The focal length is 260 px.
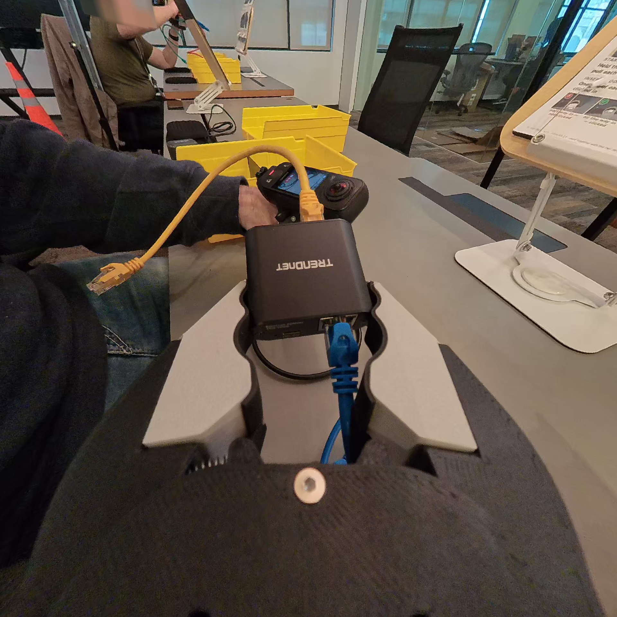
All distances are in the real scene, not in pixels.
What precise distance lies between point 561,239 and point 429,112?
5596 millimetres

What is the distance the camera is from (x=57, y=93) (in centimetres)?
155.5

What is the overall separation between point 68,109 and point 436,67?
6.828 feet

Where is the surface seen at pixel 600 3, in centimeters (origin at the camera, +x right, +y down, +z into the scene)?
(422.9, -441.0, 374.5)

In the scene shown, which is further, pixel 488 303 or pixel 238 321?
pixel 488 303

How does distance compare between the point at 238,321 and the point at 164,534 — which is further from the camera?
the point at 238,321

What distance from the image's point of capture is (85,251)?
5.266ft

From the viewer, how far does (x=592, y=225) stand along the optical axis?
1.509m

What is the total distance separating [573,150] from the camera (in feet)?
0.954

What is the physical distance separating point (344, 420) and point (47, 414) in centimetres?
26.2

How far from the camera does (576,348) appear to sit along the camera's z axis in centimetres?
31.6

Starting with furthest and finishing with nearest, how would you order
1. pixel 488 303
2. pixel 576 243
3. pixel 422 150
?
pixel 422 150 → pixel 576 243 → pixel 488 303

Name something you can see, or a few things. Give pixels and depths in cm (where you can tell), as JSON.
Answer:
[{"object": "yellow ethernet cord", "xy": [194, 195]}, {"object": "blue ethernet cord", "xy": [342, 353]}, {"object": "black box-shaped switch", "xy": [300, 270], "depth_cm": 11.3}, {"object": "broad grey tabletop", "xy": [451, 300], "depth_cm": 37.5}]

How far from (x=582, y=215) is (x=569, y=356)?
8.982 feet

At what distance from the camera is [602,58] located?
1.043 feet

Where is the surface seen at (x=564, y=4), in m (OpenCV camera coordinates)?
(3.769, -4.468, 3.807)

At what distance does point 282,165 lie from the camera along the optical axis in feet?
0.880

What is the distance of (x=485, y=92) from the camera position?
464.7 centimetres
